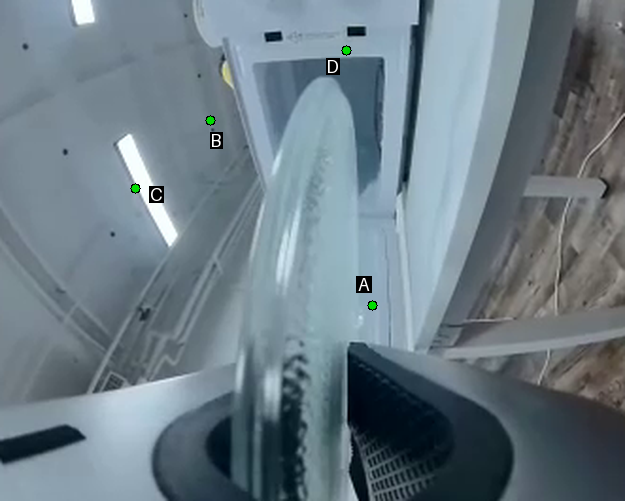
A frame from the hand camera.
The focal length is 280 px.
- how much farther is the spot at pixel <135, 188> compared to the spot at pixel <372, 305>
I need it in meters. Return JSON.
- {"answer_m": 1.99}
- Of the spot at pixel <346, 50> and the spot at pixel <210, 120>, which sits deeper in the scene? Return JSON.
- {"answer": "spot at pixel <210, 120>"}
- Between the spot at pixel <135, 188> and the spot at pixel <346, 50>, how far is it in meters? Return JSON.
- {"answer_m": 2.75}
